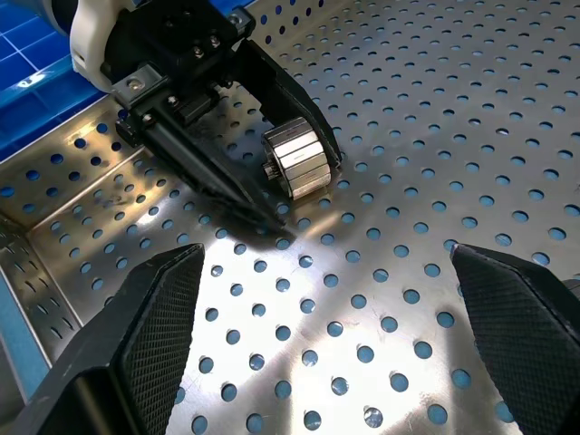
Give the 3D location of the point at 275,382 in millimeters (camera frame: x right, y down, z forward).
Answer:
(-3, 63, 137)

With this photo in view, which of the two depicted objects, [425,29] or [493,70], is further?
[425,29]

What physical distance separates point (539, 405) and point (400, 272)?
0.09 meters

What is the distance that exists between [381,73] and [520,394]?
8.15 inches

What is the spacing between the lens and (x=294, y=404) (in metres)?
0.13

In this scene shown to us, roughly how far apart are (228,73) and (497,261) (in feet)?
0.51

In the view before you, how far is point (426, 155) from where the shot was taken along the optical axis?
187 millimetres

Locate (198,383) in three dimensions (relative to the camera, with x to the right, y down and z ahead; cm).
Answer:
(-3.5, 6.6, 14.2)

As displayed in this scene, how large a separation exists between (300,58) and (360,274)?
0.18 metres

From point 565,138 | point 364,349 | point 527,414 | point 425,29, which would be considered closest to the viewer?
point 527,414

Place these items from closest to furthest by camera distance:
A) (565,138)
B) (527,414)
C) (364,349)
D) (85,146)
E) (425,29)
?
(527,414) < (364,349) < (565,138) < (85,146) < (425,29)

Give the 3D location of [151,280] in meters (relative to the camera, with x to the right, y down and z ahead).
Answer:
(-0.027, 0.013, 0.073)

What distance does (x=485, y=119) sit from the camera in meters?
0.19

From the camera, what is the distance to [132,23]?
14.5 centimetres

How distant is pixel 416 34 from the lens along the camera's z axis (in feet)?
0.82

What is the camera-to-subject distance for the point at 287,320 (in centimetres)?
15.1

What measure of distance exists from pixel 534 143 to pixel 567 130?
0.054 ft

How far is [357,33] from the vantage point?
265 millimetres

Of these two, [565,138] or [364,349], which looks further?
[565,138]

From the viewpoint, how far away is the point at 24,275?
0.553 feet

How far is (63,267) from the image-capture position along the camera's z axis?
0.619 feet

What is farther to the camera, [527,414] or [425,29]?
[425,29]

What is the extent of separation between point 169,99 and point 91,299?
10.4cm
